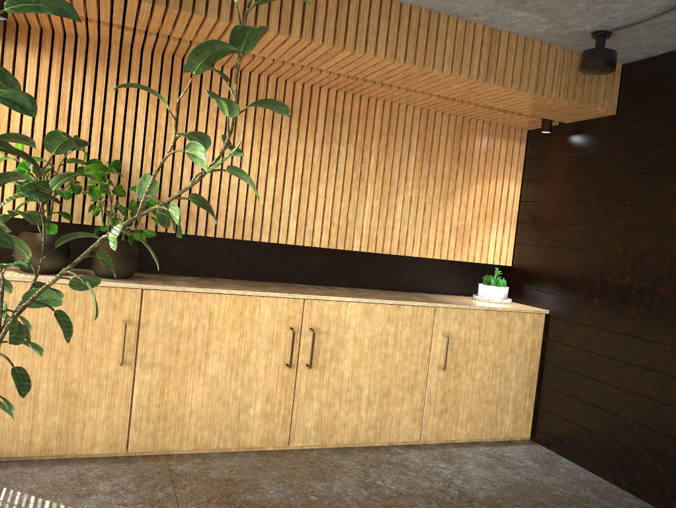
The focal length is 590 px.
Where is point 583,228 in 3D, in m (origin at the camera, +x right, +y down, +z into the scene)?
(2.22, -0.23, 5.31)

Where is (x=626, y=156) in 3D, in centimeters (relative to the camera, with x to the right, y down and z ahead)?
(242, -82, 494)

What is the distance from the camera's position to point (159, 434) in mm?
4342

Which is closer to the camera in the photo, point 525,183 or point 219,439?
point 219,439

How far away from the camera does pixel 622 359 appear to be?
4787mm

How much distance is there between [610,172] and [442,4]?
6.94 ft

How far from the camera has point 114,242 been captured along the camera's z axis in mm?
2238

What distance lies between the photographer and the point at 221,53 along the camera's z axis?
92.1 inches

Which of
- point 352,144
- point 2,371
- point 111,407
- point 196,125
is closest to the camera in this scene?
point 2,371

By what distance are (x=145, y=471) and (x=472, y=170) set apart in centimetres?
401

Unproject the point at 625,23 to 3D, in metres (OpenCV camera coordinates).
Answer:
(2.05, -1.64, 4.19)

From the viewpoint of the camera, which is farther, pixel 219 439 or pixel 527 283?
pixel 527 283

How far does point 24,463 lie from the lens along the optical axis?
3.99m

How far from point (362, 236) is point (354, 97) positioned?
128cm

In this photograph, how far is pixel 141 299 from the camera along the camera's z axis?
426 centimetres

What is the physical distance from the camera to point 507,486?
4497mm

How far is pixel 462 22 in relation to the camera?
4434mm

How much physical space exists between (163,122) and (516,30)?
2.89 metres

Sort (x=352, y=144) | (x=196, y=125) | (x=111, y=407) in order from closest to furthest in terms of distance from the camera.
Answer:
(x=111, y=407) → (x=196, y=125) → (x=352, y=144)

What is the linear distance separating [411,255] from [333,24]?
2.42 meters

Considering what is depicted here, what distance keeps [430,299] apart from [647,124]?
7.61ft

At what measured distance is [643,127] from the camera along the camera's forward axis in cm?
479

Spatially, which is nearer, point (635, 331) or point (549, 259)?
point (635, 331)
